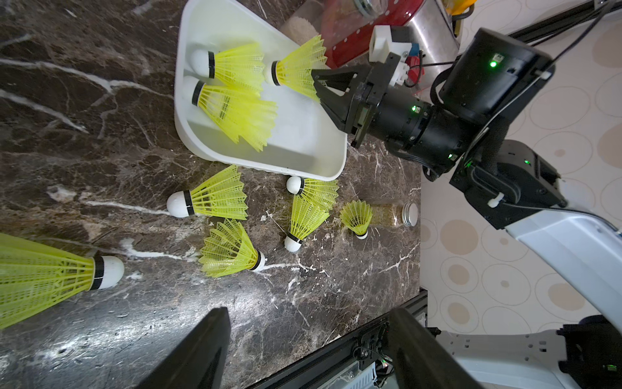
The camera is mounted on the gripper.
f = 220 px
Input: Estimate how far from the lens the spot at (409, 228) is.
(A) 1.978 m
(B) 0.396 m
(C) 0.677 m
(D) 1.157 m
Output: (C)
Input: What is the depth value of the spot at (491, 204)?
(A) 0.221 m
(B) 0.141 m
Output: (A)
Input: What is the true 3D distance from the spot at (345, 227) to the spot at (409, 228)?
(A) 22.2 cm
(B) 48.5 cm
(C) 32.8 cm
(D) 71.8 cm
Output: (C)
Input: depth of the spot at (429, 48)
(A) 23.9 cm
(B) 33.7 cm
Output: (B)
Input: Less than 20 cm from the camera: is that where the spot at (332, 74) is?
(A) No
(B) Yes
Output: (A)
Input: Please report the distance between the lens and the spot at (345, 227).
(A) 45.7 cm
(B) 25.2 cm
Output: (A)
